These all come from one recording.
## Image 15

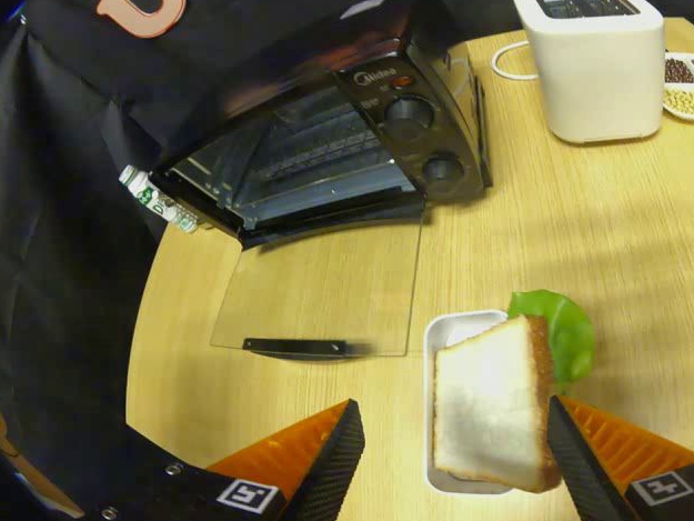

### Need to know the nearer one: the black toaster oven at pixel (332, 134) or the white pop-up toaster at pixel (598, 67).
the white pop-up toaster

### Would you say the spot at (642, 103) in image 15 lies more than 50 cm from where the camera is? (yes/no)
no

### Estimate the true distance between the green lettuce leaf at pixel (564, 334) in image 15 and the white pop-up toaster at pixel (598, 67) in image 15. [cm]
24.9 cm

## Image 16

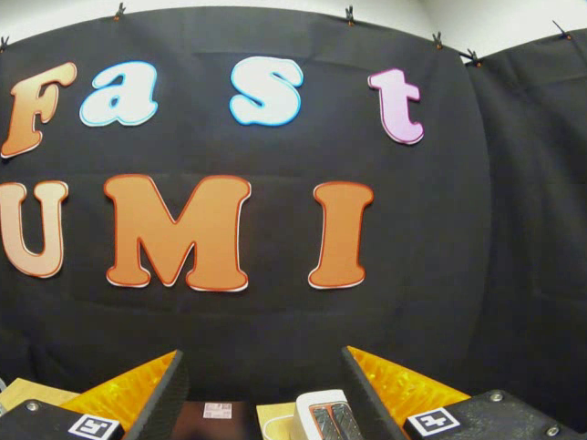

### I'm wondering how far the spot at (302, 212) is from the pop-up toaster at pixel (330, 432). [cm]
55.0 cm

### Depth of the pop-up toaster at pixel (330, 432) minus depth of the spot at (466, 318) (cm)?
-46.1 cm

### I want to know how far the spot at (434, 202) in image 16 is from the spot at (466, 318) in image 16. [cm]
46.9 cm

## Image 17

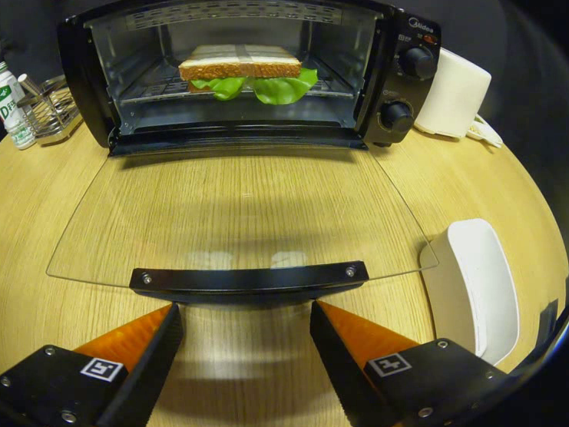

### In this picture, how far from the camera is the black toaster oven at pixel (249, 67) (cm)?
16.7 cm

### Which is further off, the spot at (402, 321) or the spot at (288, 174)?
the spot at (288, 174)

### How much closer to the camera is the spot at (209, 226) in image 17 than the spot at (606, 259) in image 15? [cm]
5.5 cm

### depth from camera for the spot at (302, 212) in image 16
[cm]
71.9 cm

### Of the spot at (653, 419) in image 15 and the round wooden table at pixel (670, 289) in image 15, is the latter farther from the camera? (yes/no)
yes

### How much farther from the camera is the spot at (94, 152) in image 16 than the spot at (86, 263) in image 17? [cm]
45.4 cm

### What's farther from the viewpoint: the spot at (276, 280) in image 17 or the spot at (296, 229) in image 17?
the spot at (296, 229) in image 17

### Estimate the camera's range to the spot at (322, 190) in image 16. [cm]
73.1 cm

